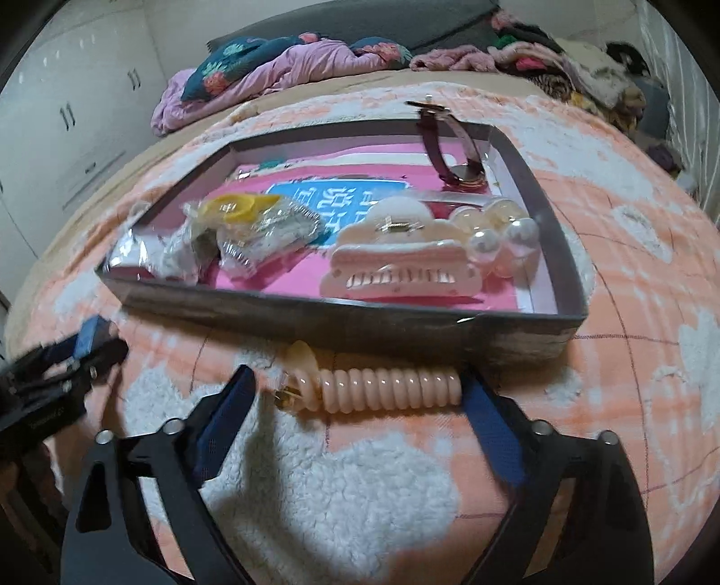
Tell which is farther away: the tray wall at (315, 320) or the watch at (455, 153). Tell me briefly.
It's the watch.
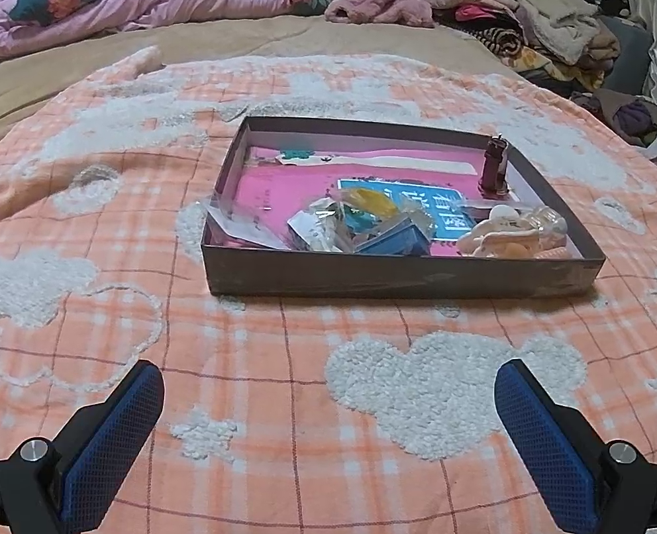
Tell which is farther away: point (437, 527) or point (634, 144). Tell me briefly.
It's point (634, 144).
